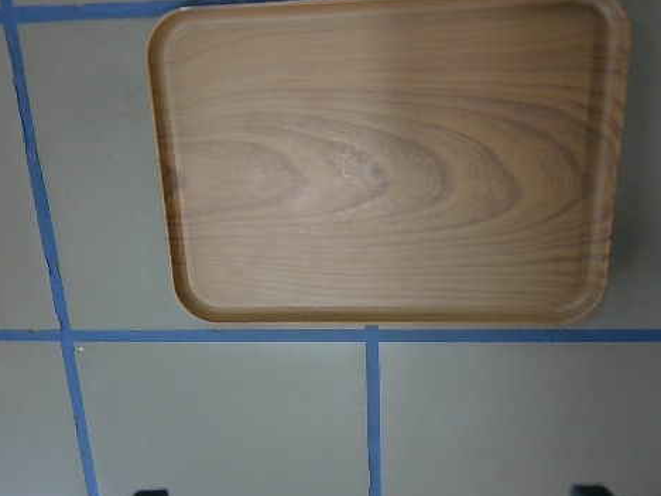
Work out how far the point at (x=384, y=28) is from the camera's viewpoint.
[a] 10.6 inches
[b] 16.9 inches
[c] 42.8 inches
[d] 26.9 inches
[b]
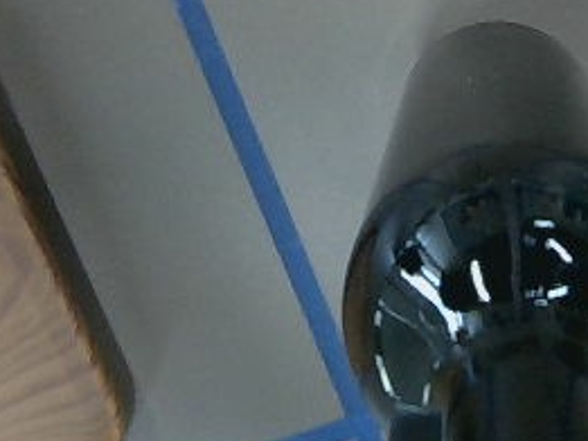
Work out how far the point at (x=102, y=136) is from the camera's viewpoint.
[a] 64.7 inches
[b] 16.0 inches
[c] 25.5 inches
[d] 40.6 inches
[b]
